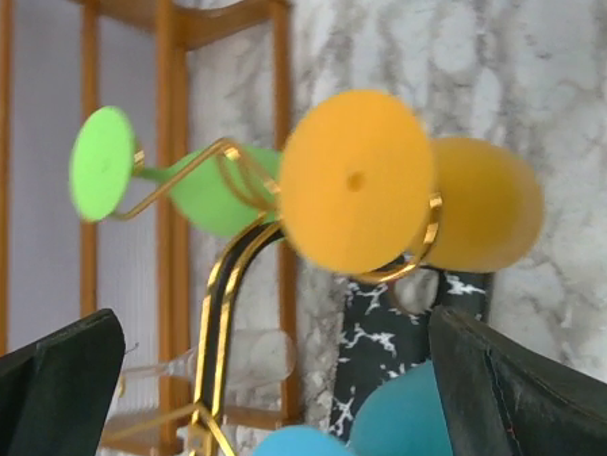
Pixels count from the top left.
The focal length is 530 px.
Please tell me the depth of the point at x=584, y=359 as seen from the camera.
~17.0 inches
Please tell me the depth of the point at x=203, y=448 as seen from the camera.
~11.2 inches
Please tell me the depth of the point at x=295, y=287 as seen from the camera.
~23.5 inches
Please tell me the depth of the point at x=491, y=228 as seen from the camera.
~10.9 inches
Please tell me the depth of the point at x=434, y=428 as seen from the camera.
~11.5 inches
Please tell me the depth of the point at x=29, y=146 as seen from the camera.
~22.3 inches
